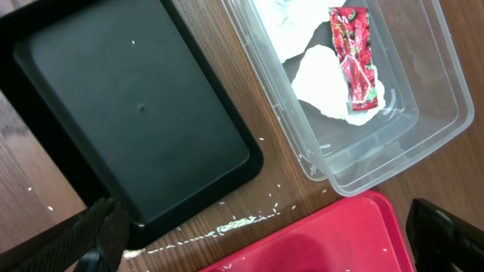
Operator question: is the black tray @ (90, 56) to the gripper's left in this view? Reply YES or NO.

YES.

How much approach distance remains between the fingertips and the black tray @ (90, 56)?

25.0 centimeters.

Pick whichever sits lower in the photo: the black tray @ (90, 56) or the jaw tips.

The jaw tips.

